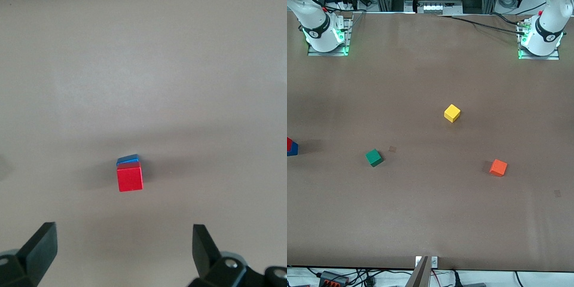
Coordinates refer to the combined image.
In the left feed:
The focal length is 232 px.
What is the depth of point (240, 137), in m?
0.566
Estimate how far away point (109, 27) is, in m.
0.512
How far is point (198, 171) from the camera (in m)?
0.577
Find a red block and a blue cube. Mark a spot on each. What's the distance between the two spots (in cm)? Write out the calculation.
Red block: at (129, 177), depth ≈ 47.1 cm
Blue cube: at (128, 159), depth ≈ 52.2 cm
Gap in the image plane ≈ 3.3 cm
Depth gap = 52.2 − 47.1 = 5.1 cm
Straight-line distance = √(gap in the image plane² + depth gap²) = √(3.3² + 5.1²) = 6.1 cm
